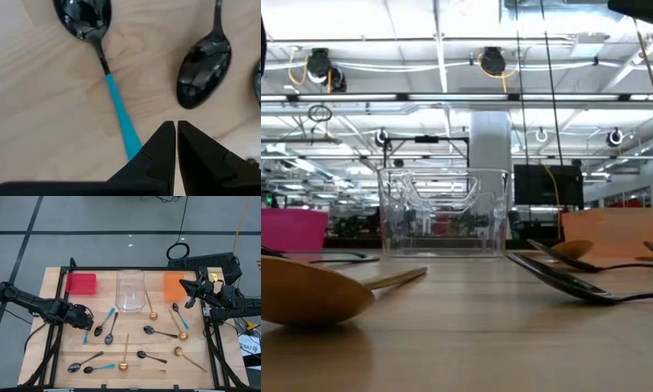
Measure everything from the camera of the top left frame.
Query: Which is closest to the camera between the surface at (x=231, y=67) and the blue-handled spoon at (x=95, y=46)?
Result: blue-handled spoon at (x=95, y=46)
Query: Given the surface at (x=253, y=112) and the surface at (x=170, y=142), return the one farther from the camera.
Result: surface at (x=253, y=112)
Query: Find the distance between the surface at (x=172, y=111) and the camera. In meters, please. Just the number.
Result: 0.194
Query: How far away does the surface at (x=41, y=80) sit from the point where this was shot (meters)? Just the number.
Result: 0.165
